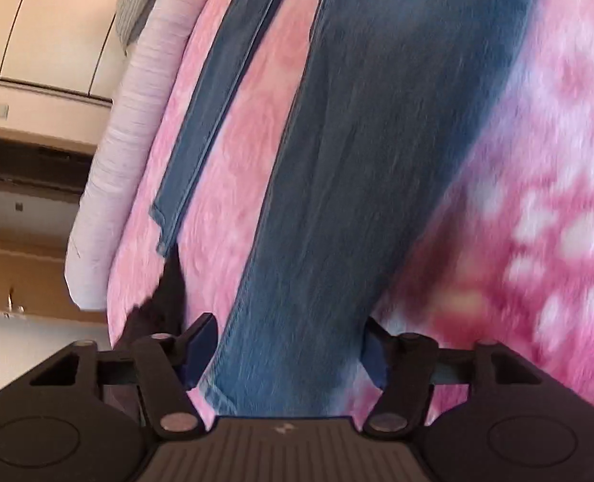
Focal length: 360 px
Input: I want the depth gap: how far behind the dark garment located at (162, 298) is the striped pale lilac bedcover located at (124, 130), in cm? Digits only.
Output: 21.9
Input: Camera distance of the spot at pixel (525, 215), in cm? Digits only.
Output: 10.6
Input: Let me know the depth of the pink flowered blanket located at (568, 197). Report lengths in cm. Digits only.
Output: 9.3
